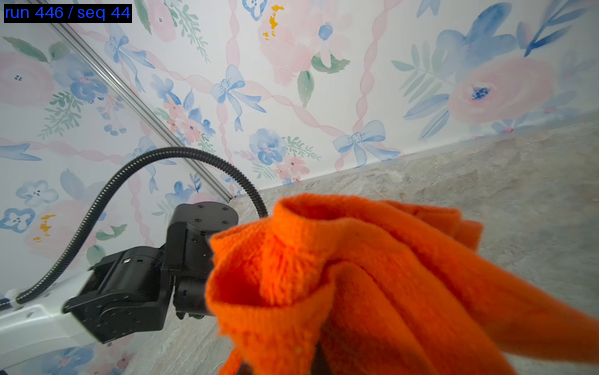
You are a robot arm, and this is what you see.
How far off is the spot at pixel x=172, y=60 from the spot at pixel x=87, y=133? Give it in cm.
36.9
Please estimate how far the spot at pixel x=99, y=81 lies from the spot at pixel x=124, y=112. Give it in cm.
11.0
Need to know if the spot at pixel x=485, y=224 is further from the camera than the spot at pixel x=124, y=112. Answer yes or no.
No.
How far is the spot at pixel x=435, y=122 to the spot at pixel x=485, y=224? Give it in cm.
24.5
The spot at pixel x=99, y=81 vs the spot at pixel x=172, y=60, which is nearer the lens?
spot at pixel x=172, y=60
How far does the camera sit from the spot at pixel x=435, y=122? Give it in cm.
48.5
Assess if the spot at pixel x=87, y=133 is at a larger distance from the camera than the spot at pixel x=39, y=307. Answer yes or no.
Yes.
